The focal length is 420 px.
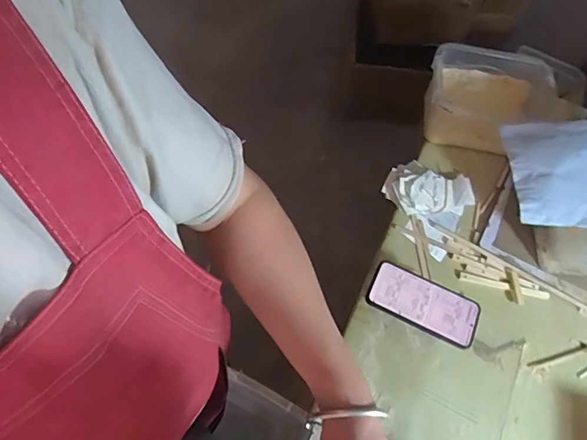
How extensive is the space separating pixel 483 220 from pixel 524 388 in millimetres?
313

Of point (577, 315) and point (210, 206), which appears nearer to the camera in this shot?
point (210, 206)

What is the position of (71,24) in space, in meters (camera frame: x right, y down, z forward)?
(-0.107, -0.094, 0.204)

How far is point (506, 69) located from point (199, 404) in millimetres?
940

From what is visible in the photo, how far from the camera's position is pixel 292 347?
1.286ft

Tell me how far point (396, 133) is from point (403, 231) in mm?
1305

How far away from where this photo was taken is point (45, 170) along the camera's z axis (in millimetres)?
199

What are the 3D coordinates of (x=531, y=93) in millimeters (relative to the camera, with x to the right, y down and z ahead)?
(521, -277, 924)

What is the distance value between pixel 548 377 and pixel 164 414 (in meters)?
0.689

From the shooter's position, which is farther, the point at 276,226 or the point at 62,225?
the point at 276,226

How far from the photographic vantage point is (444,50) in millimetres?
938

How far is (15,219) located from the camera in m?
0.191

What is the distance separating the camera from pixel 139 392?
25.2cm

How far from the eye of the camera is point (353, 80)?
6.845 feet

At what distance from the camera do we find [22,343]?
19.8 cm

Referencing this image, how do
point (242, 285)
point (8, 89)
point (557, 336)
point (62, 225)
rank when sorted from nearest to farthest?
point (8, 89) → point (62, 225) → point (242, 285) → point (557, 336)

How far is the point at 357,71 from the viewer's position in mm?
1965

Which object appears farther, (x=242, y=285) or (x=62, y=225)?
(x=242, y=285)

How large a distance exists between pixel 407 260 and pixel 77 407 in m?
0.669

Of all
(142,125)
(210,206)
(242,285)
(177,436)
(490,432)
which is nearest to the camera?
(142,125)

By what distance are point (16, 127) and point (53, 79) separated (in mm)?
28

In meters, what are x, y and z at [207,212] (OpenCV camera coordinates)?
(-0.076, -0.006, 0.372)

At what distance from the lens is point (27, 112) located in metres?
0.190
